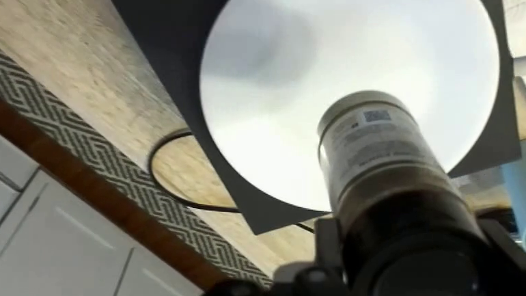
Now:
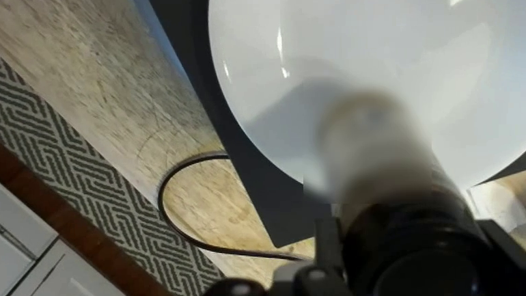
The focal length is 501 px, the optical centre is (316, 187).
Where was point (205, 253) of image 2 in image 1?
[191, 209]
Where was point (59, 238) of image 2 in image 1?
[40, 168]
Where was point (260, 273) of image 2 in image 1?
[241, 225]
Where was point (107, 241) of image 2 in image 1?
[87, 169]
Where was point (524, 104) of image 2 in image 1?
[446, 141]
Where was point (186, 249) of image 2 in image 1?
hidden
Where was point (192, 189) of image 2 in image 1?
[178, 157]
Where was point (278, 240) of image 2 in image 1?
[258, 228]
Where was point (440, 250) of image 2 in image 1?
moved
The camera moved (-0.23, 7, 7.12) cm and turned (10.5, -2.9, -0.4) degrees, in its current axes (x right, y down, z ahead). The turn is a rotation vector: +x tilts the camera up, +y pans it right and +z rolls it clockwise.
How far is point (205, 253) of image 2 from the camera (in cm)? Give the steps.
Same point in image 1: (191, 209)
Lens distortion: small
Without the rotation = (191, 209) rotated by (-10.5, 2.9, 0.4) degrees = (214, 301)
Parallax in y = 301 − 253 = 48 px
Pixels from centre = 301 − 187 = 114 px
Depth = (focal length × move down − pixels from centre × move ahead) ÷ parallax = (501 × 7 − 114 × 7.12) ÷ 48 = (3507 − 811.68) ÷ 48 = 2695.32 ÷ 48 = 56.2 cm
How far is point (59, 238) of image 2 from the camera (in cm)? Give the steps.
Same point in image 1: (40, 168)
Lens distortion: small
Without the rotation = (40, 168) rotated by (-10.5, 2.9, 0.4) degrees = (70, 258)
Parallax in y = 258 − 238 = 20 px
Pixels from centre = 258 − 187 = 71 px
Depth = (focal length × move down − pixels from centre × move ahead) ÷ parallax = (501 × 7 − 71 × 7.12) ÷ 20 = (3507 − 505.52) ÷ 20 = 3001.48 ÷ 20 = 150.1 cm
